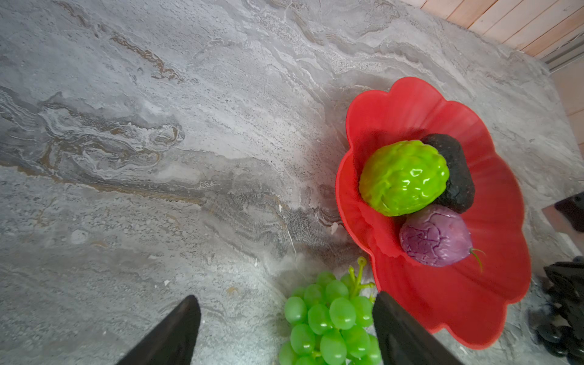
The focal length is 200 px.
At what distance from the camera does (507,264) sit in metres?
0.23

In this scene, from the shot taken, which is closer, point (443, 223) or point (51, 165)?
point (51, 165)

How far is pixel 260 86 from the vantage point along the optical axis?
0.757 feet

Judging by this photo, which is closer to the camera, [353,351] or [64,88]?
[353,351]

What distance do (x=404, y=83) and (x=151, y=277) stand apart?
0.30 metres

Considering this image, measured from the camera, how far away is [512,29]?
45.8 centimetres

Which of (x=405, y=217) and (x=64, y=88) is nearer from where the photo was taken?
(x=64, y=88)

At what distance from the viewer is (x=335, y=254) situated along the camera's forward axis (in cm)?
21.1

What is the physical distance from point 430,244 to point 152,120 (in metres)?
0.28

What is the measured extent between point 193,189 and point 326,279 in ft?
0.46

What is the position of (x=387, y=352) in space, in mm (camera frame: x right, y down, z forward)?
(41, 62, 82)

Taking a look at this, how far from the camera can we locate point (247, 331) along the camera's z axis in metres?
0.17

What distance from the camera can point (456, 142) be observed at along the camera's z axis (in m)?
0.23

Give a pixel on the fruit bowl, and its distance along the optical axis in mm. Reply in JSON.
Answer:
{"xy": [458, 300], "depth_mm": 208}

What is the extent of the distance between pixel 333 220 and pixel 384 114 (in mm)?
128

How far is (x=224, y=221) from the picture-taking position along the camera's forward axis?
0.19 metres

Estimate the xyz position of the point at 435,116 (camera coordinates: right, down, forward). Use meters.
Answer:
(0.186, -0.083, 0.255)

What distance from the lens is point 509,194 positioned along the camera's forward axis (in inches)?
9.79
